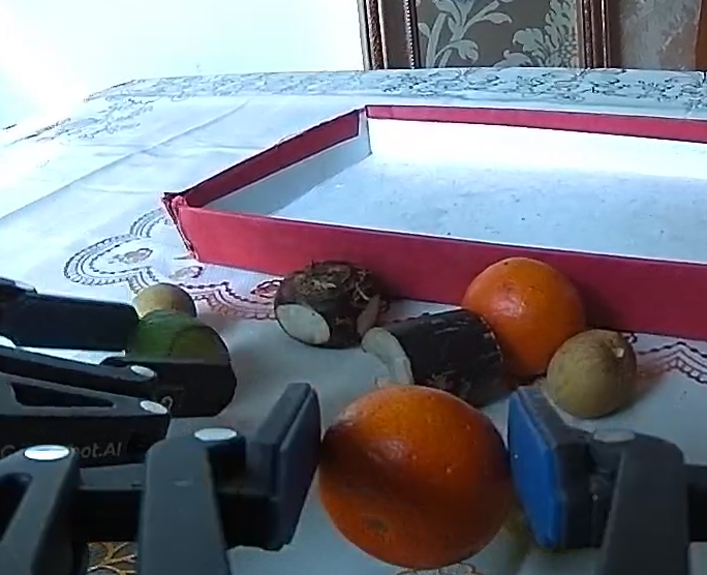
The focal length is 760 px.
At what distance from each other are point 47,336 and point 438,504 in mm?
165

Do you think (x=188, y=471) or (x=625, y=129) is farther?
(x=625, y=129)

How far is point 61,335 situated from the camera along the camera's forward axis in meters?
0.247

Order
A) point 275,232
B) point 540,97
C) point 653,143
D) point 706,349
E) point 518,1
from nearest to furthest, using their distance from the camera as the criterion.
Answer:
point 706,349, point 275,232, point 653,143, point 540,97, point 518,1

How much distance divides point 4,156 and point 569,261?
1.892 ft

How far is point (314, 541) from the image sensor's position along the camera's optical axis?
0.207 m

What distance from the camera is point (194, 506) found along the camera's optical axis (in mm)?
80

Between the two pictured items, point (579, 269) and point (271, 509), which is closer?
point (271, 509)

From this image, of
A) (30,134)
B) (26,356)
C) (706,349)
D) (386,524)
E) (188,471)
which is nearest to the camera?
(188,471)

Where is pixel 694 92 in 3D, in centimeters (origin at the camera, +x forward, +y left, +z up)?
(60.1, -29.1, 16.4)

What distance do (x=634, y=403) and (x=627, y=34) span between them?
3.746ft

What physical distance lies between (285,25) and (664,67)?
688 millimetres

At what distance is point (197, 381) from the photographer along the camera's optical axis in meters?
0.232

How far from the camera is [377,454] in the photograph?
13.2 centimetres

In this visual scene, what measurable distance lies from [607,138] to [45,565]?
1.395 ft

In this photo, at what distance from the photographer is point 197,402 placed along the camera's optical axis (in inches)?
9.18

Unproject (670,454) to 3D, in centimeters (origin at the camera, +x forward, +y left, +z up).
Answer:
(8.6, -3.8, -2.1)

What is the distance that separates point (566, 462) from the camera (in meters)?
0.097

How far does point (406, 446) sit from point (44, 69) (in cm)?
104.1

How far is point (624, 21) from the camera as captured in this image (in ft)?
3.944

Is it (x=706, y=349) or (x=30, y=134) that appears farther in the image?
(x=30, y=134)

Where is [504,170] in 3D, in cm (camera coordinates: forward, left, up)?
(46.4, -9.3, 7.2)

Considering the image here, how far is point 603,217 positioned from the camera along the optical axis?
0.380 metres
